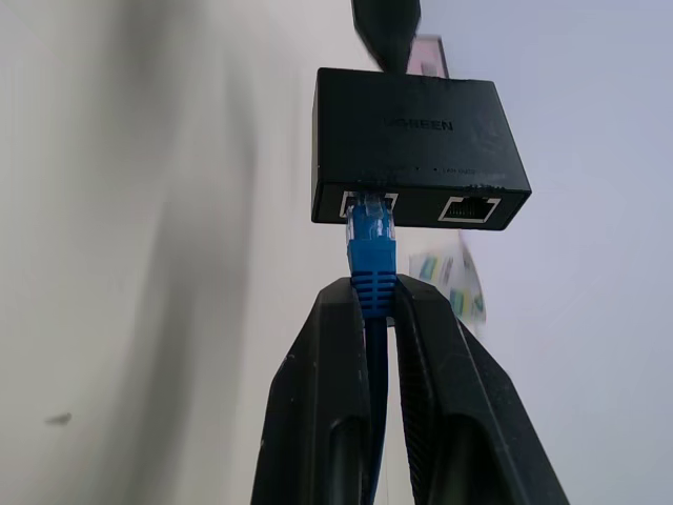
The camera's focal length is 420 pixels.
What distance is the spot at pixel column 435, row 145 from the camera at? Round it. 11 centimetres
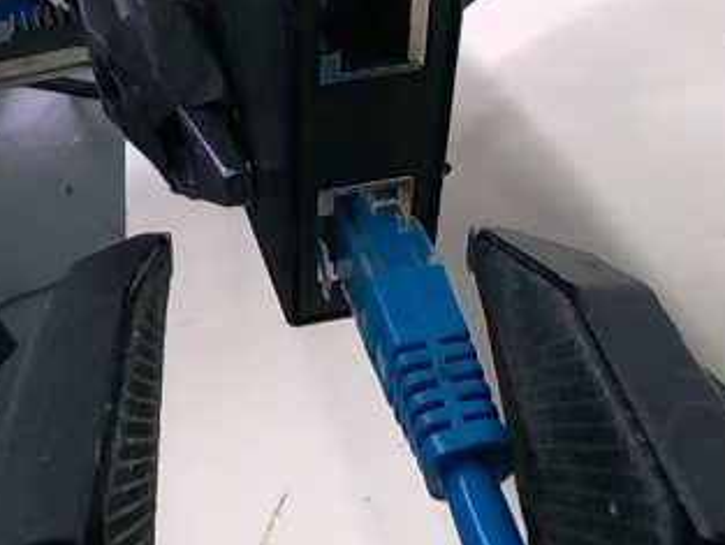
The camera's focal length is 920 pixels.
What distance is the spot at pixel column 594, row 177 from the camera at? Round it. 26 centimetres
